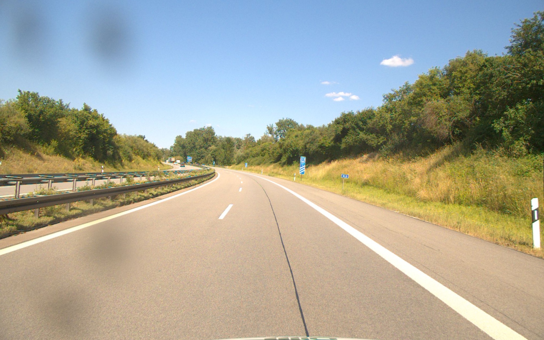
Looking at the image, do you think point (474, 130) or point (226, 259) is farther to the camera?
point (474, 130)

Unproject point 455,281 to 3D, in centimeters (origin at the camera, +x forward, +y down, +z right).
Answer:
(629, 150, 246)

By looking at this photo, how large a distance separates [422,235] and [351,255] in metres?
3.23

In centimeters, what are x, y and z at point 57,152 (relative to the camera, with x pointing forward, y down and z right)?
(5773, -173, -2765)

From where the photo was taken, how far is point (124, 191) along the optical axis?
62.4ft

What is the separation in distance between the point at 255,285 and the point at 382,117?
1614 inches

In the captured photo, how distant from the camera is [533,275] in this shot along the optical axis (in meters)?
6.68

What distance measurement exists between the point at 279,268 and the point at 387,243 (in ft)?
10.5

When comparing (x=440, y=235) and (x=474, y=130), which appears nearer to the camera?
(x=440, y=235)

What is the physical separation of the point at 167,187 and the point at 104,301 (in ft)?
83.5

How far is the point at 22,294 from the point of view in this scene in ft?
18.8

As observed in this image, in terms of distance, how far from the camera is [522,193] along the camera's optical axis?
16.2 m

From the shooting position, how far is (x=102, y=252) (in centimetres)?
861

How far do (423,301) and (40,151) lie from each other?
2209 inches

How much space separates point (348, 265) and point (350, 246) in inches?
71.7

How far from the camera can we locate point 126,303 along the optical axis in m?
5.32

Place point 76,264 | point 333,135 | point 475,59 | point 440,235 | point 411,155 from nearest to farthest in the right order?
point 76,264 < point 440,235 < point 475,59 < point 411,155 < point 333,135

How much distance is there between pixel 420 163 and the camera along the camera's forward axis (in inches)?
1213

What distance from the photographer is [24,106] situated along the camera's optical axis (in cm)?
5265

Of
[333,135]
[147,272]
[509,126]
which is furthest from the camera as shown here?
[333,135]

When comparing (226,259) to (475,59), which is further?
(475,59)

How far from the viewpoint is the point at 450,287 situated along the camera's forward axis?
601 centimetres

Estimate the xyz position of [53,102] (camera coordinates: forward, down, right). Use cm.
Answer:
(5416, -724, -2644)
